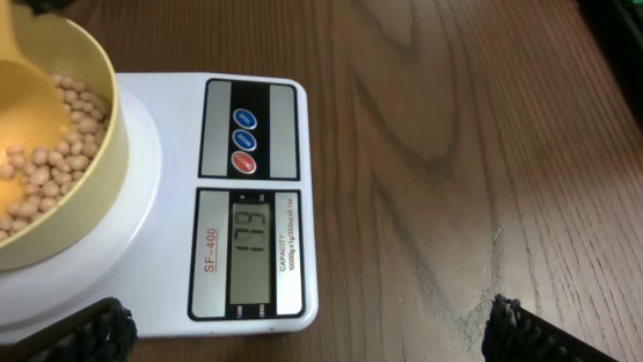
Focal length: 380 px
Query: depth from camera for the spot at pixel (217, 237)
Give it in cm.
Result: About 19.0 centimetres.
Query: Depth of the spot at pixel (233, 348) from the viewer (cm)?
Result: About 18.6 centimetres.
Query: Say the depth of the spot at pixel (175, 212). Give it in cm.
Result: About 19.2 centimetres.
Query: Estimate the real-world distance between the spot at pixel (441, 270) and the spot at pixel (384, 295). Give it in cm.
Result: About 3.7 centimetres.
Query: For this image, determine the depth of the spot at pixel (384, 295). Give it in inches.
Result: About 8.0 inches.
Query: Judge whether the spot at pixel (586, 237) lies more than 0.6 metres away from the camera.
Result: No.
